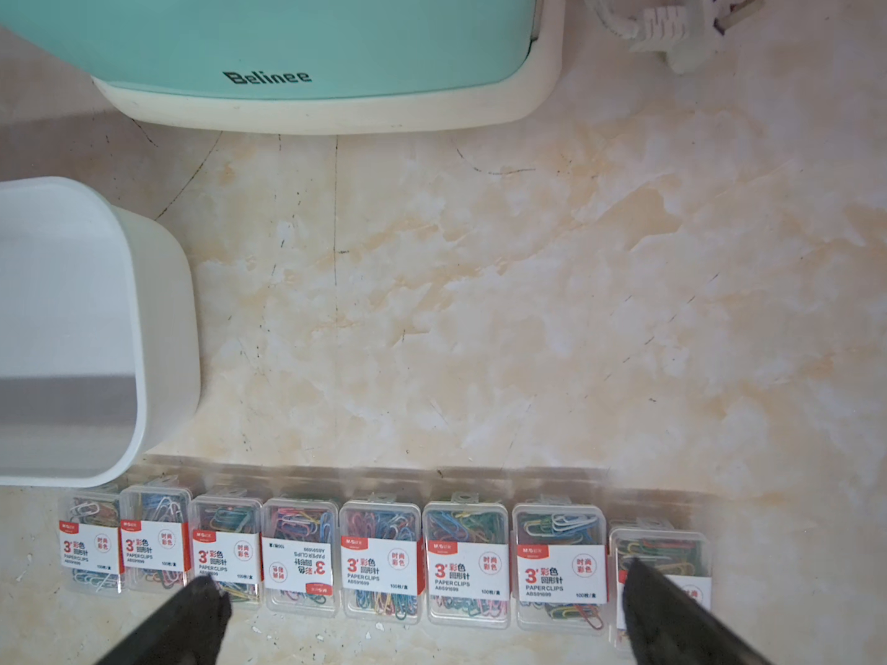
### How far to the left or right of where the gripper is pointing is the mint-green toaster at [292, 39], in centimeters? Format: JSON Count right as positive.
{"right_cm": -5.8}

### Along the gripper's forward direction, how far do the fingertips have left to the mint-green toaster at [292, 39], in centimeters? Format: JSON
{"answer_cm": 15.5}

